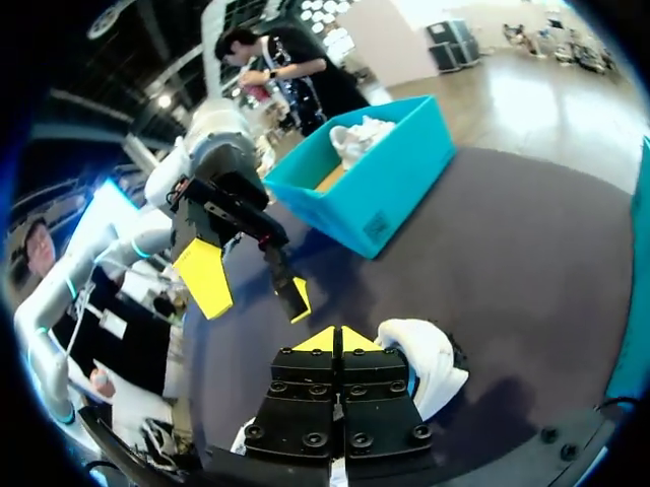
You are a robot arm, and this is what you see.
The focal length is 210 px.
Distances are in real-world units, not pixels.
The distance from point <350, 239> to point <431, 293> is 0.149 m.
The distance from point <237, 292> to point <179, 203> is 0.492 m.
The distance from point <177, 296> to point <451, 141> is 4.292 m.
